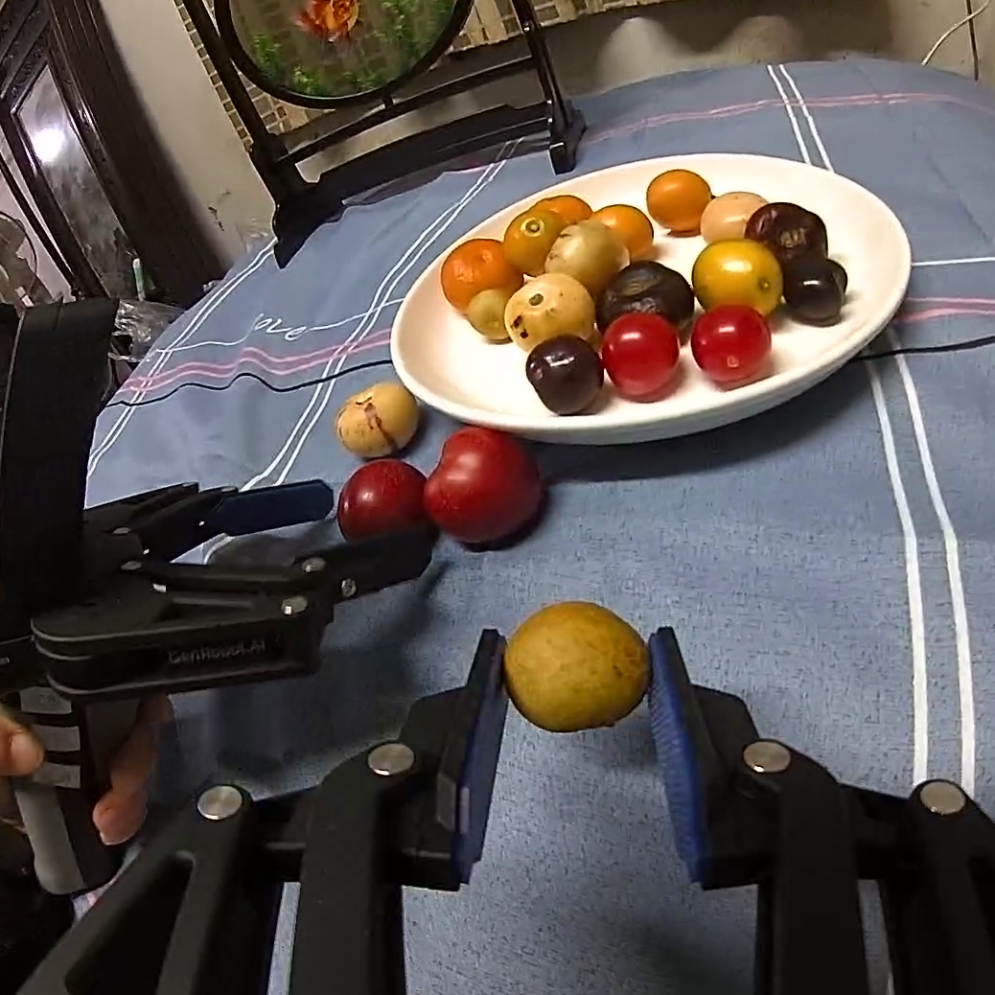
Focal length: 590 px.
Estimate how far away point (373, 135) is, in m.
1.123
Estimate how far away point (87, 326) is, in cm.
10.2
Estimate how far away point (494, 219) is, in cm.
33.8
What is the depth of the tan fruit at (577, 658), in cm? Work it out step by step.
Physical size ≈ 2.5 cm
Edge pixels: (577, 602), (577, 730)
Size in the image = 730 - 602 = 128 px
Distance from the camera = focal length * physical size / size in the image = 590 * 2.5 / 128 = 11.5 cm
